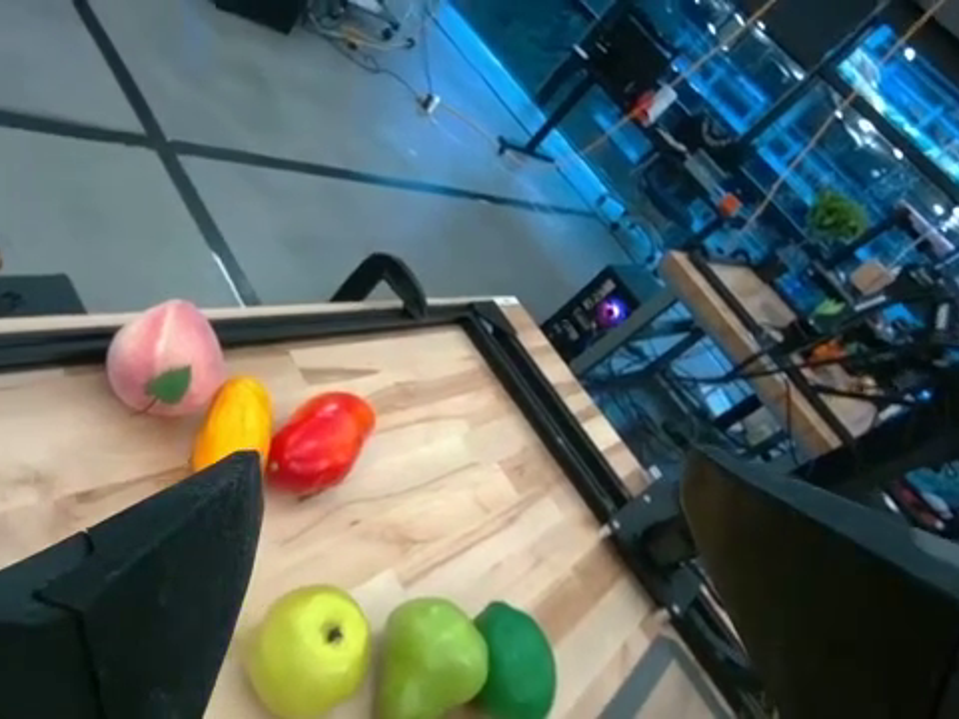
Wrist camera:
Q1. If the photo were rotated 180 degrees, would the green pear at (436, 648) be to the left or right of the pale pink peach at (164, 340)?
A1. Left

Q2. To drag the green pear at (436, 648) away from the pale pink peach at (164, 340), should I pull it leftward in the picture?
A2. No

